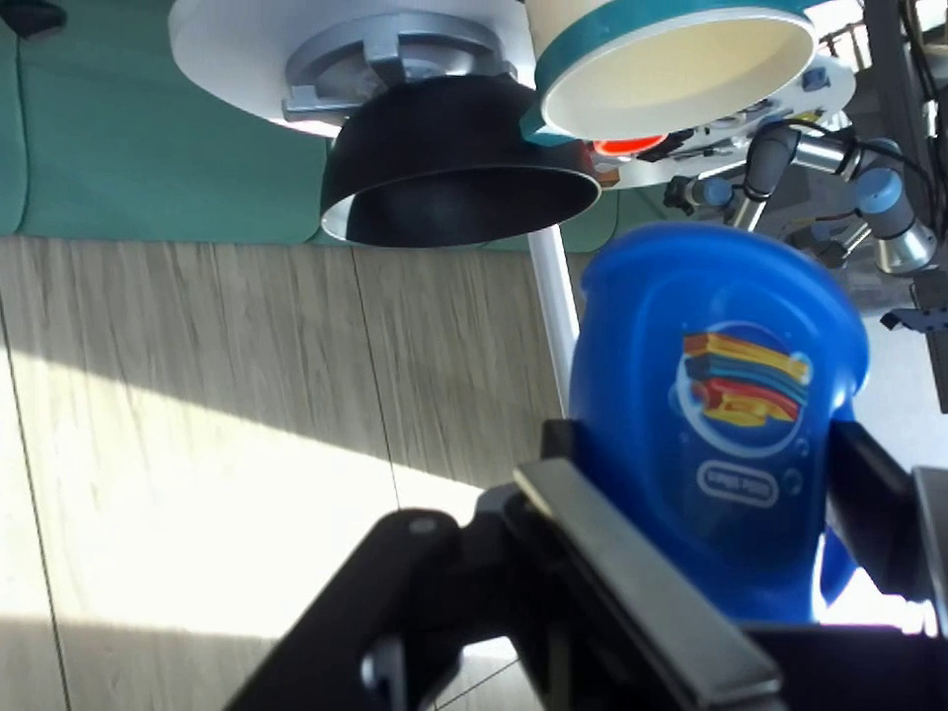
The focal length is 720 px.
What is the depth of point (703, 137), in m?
2.123
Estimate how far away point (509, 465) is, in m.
2.975
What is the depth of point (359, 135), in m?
0.380
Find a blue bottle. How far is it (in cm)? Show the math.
Pixel: (719, 363)
Edges: (569, 410), (827, 430)
Size in the image = sqrt((827 - 569)**2 + (430 - 410)**2) = 259 px
Physical size ~ 5.4 cm
Distance from the camera = focal length * physical size / size in the image = 720 * 5.4 / 259 = 15.0 cm
